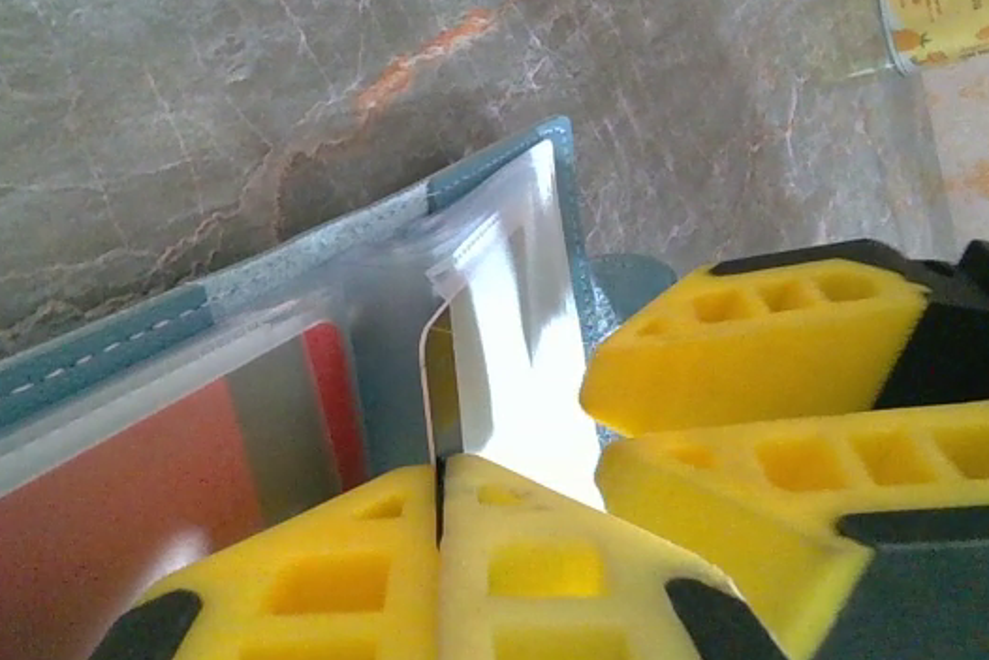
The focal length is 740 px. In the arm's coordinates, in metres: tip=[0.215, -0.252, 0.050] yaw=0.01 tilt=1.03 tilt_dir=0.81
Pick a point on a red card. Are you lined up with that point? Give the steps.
Red card: at (78, 544)
Spot straight below the gripper: (301, 480)
Offset right in the picture ≈ -0.034 m
Offset up in the picture ≈ -0.004 m
Picture right, in the arm's axes = (cos(yaw), sin(yaw)) = (cos(0.01), sin(0.01)) = (1.000, 0.010)
Picture up, in the arm's axes = (-sin(yaw), cos(yaw)) = (-0.010, 1.000)
Move = offset right × picture right + offset up × picture up = -0.034 × (1.000, 0.010) + (-0.004) × (-0.010, 1.000) = (-0.034, -0.004) m
Goal = tip + move = (0.215, -0.252) + (-0.034, -0.004) = (0.181, -0.256) m
Length of the move = √((-0.034)² + (-0.004)²) = 0.034 m
Lined up (within 0.02 m)? 0.034 ≥ 0.02, so no
